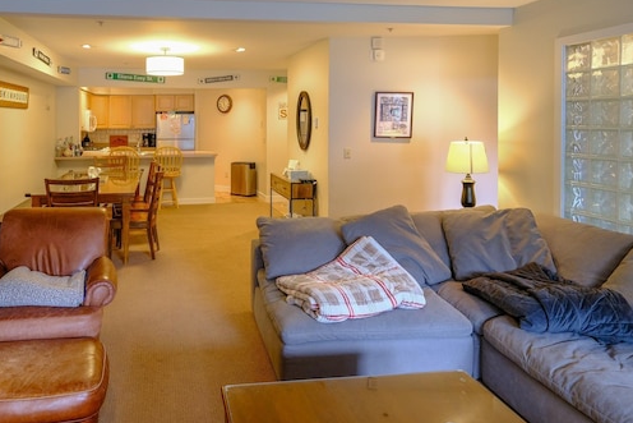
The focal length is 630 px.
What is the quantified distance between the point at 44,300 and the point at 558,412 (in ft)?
8.03

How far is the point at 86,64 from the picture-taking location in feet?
31.4

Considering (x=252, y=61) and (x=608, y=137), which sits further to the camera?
(x=252, y=61)

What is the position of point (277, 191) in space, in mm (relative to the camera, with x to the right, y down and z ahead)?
(-485, -254, 7883)

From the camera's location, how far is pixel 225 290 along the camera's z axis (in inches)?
208

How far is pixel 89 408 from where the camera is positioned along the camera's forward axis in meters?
2.52

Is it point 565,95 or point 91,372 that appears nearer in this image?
point 91,372

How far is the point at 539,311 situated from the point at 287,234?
1.62 metres

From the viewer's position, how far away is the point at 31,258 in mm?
3618

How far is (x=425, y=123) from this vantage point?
21.8 feet

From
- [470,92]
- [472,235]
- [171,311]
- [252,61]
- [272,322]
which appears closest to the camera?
[272,322]

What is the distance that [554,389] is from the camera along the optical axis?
244 centimetres

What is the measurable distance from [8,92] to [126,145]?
5355mm

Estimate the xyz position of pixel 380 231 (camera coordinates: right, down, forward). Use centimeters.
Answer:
(40, 13, 384)

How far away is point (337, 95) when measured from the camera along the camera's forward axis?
6580 mm

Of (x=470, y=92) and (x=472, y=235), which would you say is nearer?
(x=472, y=235)

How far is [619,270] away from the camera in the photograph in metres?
3.10

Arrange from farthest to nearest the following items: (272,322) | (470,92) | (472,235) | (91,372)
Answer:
(470,92) → (472,235) → (272,322) → (91,372)

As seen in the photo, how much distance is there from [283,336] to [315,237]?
3.31 feet

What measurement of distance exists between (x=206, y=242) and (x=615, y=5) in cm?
499

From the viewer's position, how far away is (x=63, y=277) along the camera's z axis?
3497mm

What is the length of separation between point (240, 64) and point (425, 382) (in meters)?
7.85

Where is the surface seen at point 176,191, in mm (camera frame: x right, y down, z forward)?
(-2355, -342, 10695)
